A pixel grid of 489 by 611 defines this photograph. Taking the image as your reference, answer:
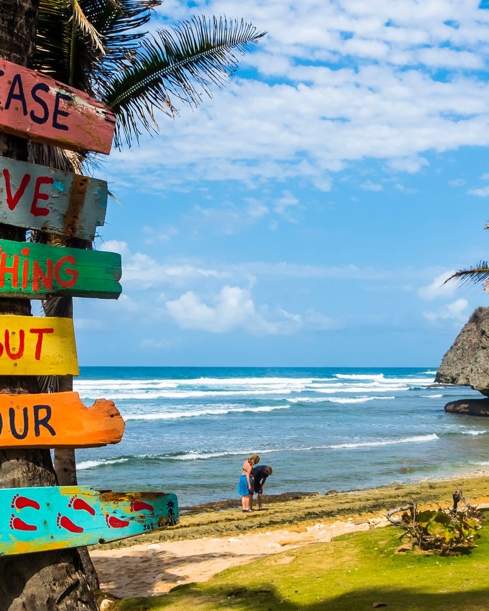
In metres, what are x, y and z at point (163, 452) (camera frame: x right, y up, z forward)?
(-3.24, -5.84, 27.21)

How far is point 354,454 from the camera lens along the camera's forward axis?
87.4 feet

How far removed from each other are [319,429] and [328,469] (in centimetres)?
1260

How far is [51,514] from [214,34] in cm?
817

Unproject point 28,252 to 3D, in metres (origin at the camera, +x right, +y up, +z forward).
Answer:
(-0.83, 0.20, 2.62)

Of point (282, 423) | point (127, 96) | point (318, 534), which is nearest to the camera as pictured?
point (127, 96)

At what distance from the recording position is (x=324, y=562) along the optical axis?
759cm

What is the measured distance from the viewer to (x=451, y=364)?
46.4 metres

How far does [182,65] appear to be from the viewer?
31.3ft

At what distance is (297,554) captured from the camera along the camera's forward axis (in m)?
8.24

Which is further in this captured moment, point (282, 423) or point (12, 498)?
point (282, 423)

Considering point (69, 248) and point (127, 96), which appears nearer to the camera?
point (69, 248)

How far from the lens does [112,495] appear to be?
2621 mm

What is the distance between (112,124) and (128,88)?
6978mm

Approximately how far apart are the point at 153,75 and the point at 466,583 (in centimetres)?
729

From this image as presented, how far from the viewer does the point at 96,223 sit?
9.54 feet

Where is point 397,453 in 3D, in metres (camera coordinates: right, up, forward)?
(5.85, -5.72, 26.96)

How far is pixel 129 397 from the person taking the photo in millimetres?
56974

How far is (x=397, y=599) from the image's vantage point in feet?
18.9

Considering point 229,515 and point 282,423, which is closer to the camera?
point 229,515

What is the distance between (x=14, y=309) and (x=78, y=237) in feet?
1.41

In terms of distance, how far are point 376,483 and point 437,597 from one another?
15674 millimetres

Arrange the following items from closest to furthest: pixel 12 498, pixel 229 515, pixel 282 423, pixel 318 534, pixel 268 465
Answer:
1. pixel 12 498
2. pixel 318 534
3. pixel 229 515
4. pixel 268 465
5. pixel 282 423
